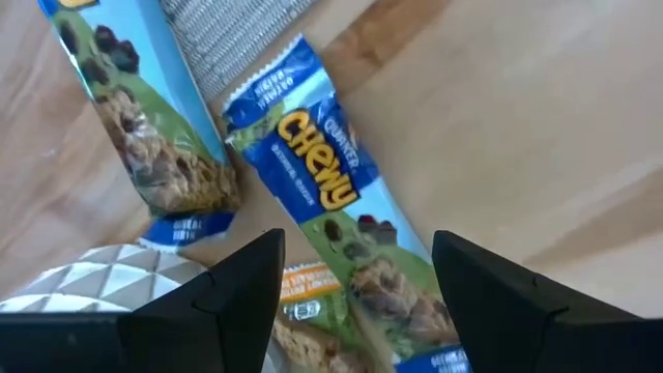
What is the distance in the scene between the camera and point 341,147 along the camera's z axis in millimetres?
106

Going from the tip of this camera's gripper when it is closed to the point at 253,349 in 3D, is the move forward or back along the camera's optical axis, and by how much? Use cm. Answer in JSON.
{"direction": "back", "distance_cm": 3.2}

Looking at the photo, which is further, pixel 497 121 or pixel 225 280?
pixel 497 121

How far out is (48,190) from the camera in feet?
0.441

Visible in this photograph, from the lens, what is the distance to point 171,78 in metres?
0.098

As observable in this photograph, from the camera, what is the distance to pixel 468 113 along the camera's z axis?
0.106 metres

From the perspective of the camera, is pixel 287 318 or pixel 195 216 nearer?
pixel 195 216

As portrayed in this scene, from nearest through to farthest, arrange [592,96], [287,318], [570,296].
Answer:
[570,296] < [592,96] < [287,318]

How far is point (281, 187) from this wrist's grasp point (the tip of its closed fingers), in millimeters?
34

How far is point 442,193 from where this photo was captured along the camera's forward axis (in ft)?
0.391

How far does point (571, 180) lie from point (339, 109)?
3.24 inches

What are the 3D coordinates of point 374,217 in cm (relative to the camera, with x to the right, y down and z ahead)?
(1.4, 0.9, 11.5)

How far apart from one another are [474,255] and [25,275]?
0.198m

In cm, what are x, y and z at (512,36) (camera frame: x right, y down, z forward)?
(5.1, -4.4, 9.6)

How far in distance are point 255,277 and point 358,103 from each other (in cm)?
6.3

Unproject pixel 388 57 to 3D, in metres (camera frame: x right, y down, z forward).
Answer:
(0.017, -0.040, 0.101)

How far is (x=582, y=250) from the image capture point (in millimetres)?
124

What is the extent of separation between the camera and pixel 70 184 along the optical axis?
13.2cm

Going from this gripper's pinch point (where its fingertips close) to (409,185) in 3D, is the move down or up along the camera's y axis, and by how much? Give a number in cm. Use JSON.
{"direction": "up", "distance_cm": 2.0}

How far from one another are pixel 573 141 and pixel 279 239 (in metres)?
0.098

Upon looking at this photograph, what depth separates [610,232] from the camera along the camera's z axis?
119 millimetres

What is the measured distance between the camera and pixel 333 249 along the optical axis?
12.1 centimetres

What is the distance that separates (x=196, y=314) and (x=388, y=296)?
0.280 ft

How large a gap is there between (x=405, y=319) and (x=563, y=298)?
75 millimetres

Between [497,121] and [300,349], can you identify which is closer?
[497,121]

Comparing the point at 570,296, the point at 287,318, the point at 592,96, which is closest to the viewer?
the point at 570,296

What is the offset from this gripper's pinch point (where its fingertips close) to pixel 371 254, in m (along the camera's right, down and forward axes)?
(0.003, 0.004, 0.011)
